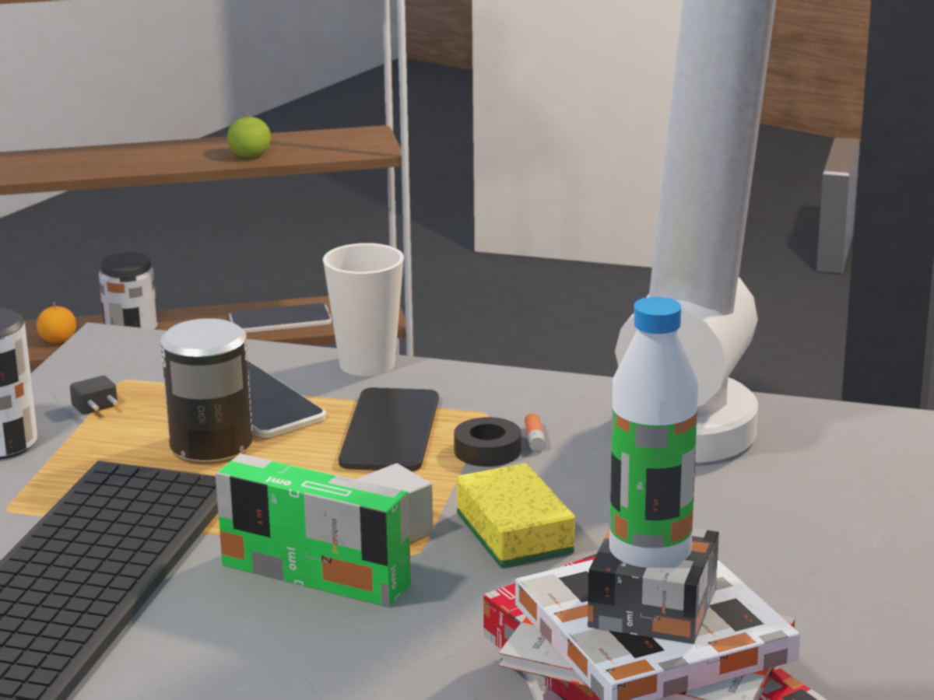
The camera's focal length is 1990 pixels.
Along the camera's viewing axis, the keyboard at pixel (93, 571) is 1.55 m out.
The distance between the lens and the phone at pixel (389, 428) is 1.79 m.
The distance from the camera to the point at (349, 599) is 1.54 m.
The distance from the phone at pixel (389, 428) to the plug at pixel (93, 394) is 0.28 m.
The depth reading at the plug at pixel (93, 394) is 1.84 m.
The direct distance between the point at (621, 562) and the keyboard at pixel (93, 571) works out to 0.46 m.
